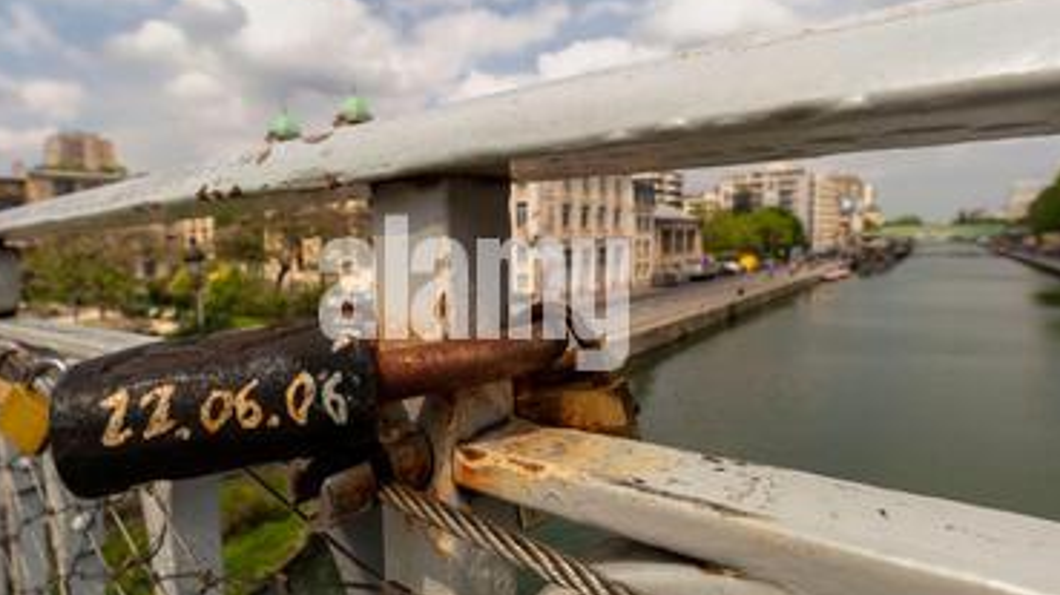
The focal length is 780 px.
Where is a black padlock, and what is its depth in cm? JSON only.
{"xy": [257, 403], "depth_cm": 22.5}
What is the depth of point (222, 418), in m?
0.224
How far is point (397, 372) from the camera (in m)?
0.234
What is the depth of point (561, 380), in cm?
27.5
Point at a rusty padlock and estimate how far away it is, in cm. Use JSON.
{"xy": [18, 412], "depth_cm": 35.2}
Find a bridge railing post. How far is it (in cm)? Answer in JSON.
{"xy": [443, 421], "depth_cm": 26.0}
